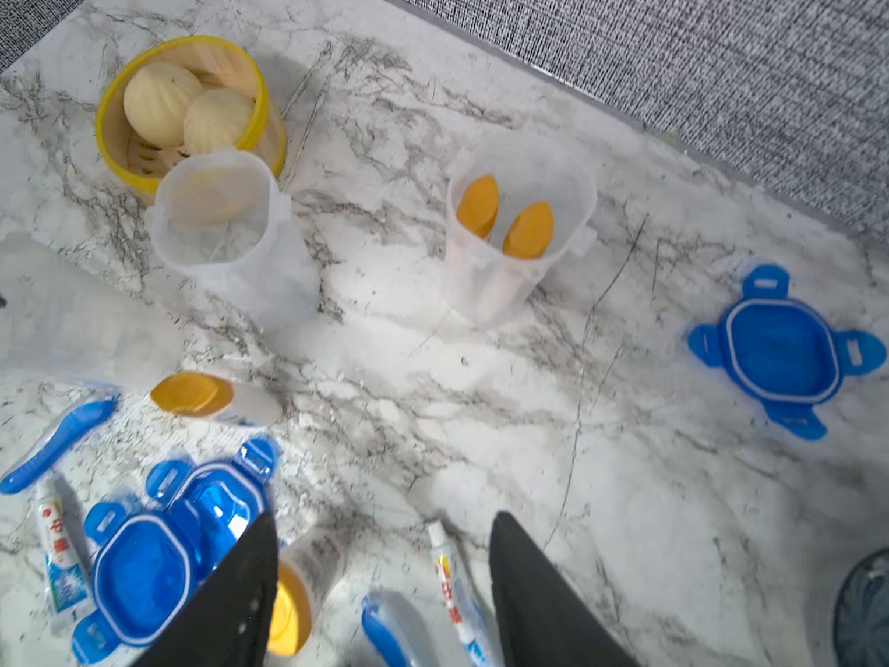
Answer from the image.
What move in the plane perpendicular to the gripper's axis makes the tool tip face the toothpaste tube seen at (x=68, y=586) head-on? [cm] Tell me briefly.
Approximately 24.3 centimetres left and 21.7 centimetres down.
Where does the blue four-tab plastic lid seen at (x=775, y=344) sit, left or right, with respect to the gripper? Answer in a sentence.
I'd say right.
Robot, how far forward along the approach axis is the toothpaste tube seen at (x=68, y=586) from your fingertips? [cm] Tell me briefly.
The toothpaste tube seen at (x=68, y=586): 11.5 centimetres.
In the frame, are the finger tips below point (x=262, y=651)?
No.
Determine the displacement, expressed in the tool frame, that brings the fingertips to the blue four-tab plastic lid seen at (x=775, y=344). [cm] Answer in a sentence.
The gripper should go 31.1 centimetres right, 7.2 centimetres down and 21.1 centimetres forward.
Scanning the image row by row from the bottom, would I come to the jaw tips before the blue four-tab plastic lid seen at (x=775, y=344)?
Yes.
